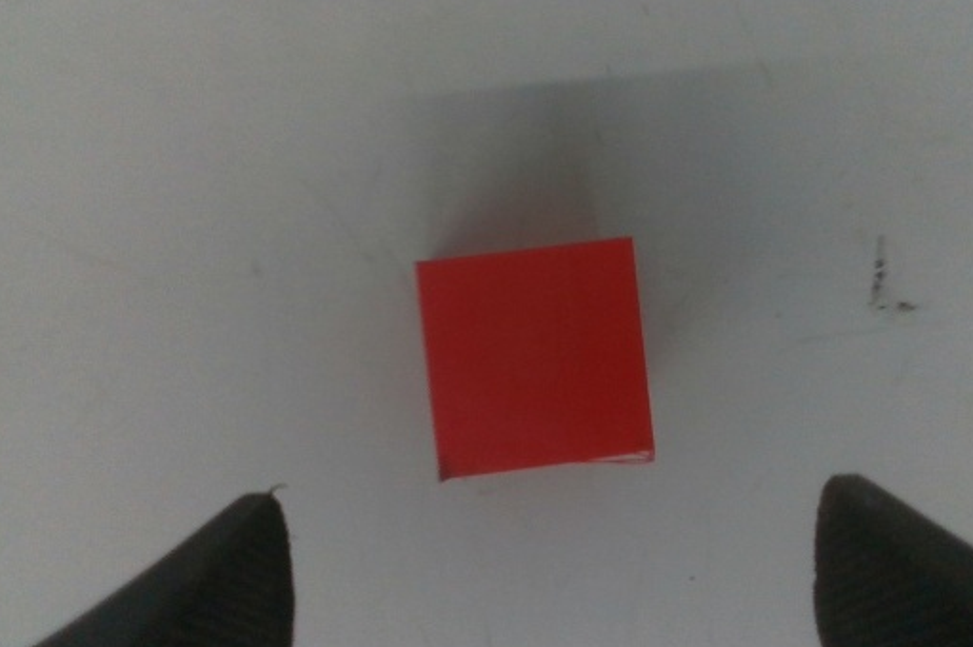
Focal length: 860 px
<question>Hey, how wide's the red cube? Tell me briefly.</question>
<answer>Approximately 48 mm.</answer>
